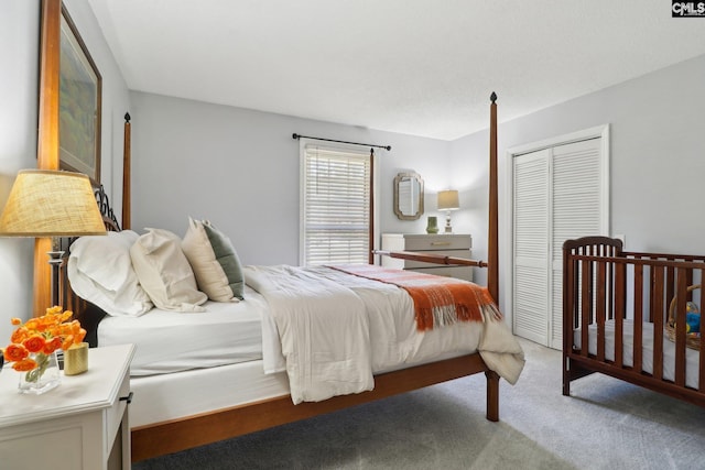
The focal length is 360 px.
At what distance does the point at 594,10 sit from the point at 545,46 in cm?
39

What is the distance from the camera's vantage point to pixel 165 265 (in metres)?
1.56

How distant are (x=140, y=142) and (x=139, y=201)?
0.54 metres

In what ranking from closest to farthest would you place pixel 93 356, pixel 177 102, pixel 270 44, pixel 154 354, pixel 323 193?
1. pixel 93 356
2. pixel 154 354
3. pixel 270 44
4. pixel 177 102
5. pixel 323 193

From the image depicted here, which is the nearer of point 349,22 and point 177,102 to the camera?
point 349,22

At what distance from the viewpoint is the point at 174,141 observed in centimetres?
335

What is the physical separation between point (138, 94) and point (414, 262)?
3.08 meters

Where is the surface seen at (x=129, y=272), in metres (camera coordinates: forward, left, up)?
(1.49, 0.93, -0.16)

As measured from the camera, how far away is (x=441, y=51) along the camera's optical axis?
2469 mm

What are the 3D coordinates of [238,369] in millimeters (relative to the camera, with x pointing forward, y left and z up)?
(1499, 476, -562)

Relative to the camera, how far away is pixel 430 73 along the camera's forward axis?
2811 mm

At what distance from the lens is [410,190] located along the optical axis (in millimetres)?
4516

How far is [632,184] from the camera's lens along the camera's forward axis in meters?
2.90

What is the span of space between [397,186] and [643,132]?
2.38 meters

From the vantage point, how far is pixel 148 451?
1352 millimetres

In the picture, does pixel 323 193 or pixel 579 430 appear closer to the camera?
pixel 579 430

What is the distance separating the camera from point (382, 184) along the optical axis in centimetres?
438

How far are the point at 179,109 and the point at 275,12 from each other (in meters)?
1.76

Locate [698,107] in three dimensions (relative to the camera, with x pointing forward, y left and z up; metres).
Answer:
(2.51, -2.43, 0.90)

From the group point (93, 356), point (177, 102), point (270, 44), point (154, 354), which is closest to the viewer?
point (93, 356)

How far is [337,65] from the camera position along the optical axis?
268 cm

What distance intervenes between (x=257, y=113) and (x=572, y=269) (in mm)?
3150
